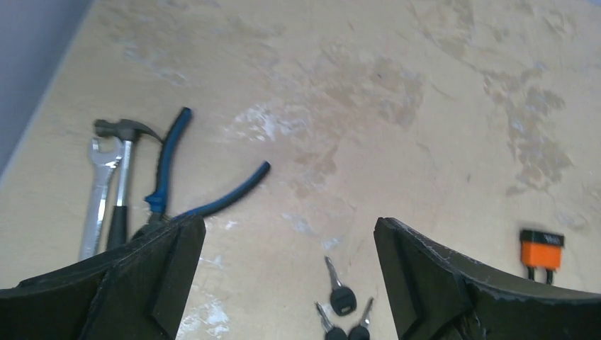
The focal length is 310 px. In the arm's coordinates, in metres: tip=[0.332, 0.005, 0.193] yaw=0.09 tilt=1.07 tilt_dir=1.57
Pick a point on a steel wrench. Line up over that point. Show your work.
Steel wrench: pixel (105, 159)
Spot straight below the gripper: (268, 231)
Offset right in the picture: about -0.166 m
Offset up in the picture: about 0.068 m
Picture right, in the arm's axes = (cos(yaw), sin(yaw)) = (cos(0.09), sin(0.09)) = (0.996, 0.090)
Picture up, in the arm's axes = (-sin(yaw), cos(yaw)) = (-0.090, 0.996)
Move = offset right * picture right + offset up * picture up = -0.166 * (0.996, 0.090) + 0.068 * (-0.090, 0.996) = (-0.171, 0.053) m
New position = tip + move = (0.332, 0.005) + (-0.171, 0.053) = (0.161, 0.058) m
Distance to move = sqrt((-0.171)^2 + 0.053^2) = 0.179 m
Lined up before the move (within 0.02 m)? 0.179 >= 0.02, so no
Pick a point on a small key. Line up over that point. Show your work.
Small key: pixel (343, 300)
Spot straight below the gripper: (268, 231)
Offset right in the picture: about 0.080 m
Offset up in the picture: about -0.070 m
Picture right, in the arm's axes = (cos(yaw), sin(yaw)) = (cos(0.09), sin(0.09)) = (0.996, 0.090)
Picture up, in the arm's axes = (-sin(yaw), cos(yaw)) = (-0.090, 0.996)
Move = offset right * picture right + offset up * picture up = 0.080 * (0.996, 0.090) + (-0.070) * (-0.090, 0.996) = (0.086, -0.063) m
New position = tip + move = (0.332, 0.005) + (0.086, -0.063) = (0.418, -0.058) m
Distance to move = sqrt(0.086^2 + (-0.063)^2) = 0.107 m
Lined up before the move (within 0.02 m)? 0.107 >= 0.02, so no
